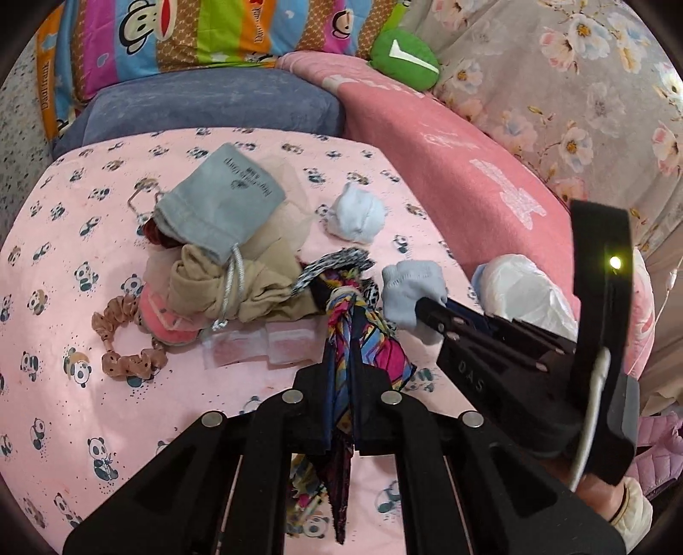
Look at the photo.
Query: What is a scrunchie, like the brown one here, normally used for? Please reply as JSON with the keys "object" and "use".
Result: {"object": "scrunchie", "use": "tying back hair"}
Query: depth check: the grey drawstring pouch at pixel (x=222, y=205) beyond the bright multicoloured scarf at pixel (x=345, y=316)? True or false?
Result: true
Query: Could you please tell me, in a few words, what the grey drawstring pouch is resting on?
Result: A pile of fabric items
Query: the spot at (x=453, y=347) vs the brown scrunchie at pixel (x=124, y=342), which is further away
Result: brown scrunchie at pixel (x=124, y=342)
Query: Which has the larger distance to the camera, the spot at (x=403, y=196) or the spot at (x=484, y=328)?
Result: spot at (x=403, y=196)
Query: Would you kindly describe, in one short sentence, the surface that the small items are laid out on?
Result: They are on a pink surface printed with pandas.
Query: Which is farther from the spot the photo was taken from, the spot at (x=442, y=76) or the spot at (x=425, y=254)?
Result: spot at (x=442, y=76)
